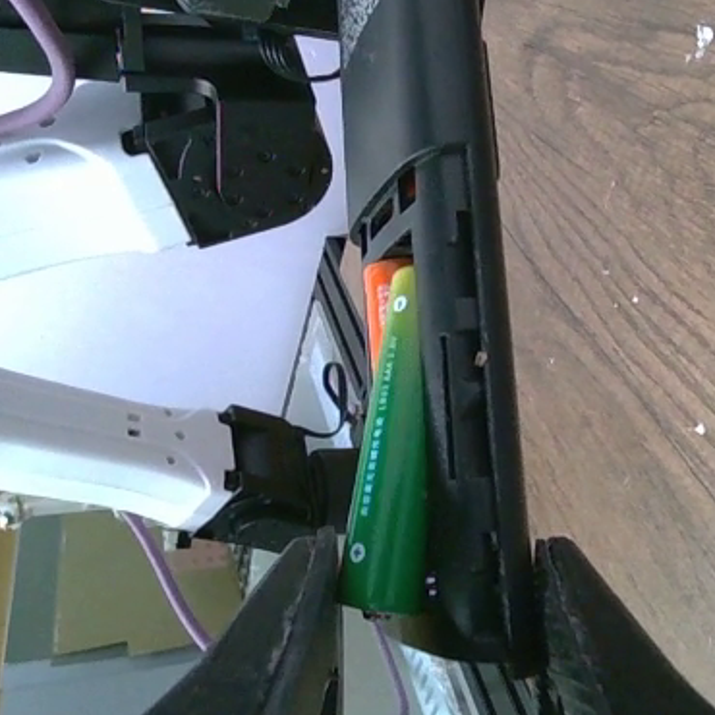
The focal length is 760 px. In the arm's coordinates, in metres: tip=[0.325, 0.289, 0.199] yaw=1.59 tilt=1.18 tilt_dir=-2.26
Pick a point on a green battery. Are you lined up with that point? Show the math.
Green battery: pixel (385, 545)
Where the gripper would land if lowered straight down: (464, 581)
Gap right in the image ≈ 0.002 m
Gap up in the image ≈ 0.005 m
Image right, in the arm's axes = (cos(yaw), sin(yaw)) = (cos(1.59), sin(1.59)) = (-0.019, 1.000)
Image up, in the arm's axes = (-sin(yaw), cos(yaw)) = (-1.000, -0.019)
Move = gap right · image right + gap up · image up = 0.002 · (-0.019, 1.000) + 0.005 · (-1.000, -0.019) = (-0.005, 0.002) m
New position = tip + move = (0.325, 0.289) + (-0.005, 0.002) = (0.320, 0.291) m
Length of the move = √((-0.005)² + 0.002²) = 0.005 m
Lined up (within 0.02 m)? 0.005 < 0.02, so yes
